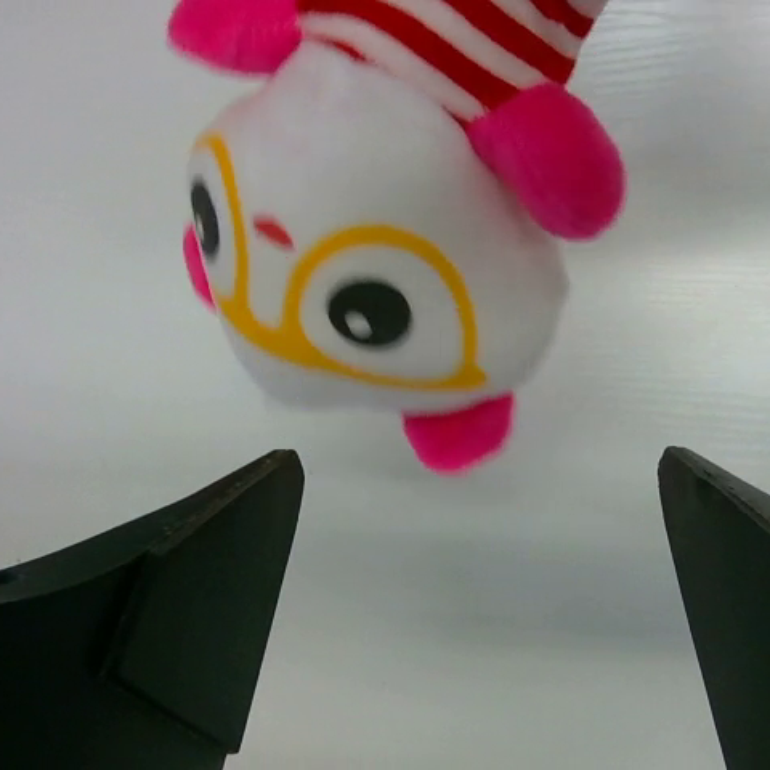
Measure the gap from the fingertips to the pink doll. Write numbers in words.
seven centimetres
